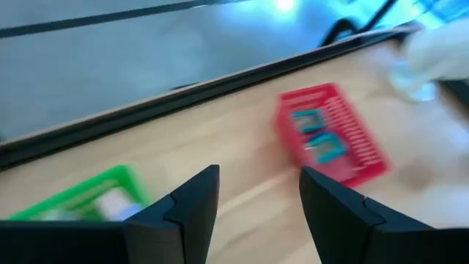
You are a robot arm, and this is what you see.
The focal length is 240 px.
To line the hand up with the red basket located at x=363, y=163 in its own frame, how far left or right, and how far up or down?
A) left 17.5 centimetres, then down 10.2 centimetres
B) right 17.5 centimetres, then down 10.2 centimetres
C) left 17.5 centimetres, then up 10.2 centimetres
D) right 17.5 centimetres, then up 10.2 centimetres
B)

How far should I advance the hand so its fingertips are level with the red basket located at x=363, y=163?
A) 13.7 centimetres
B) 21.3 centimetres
B)

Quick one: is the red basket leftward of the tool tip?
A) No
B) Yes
A)

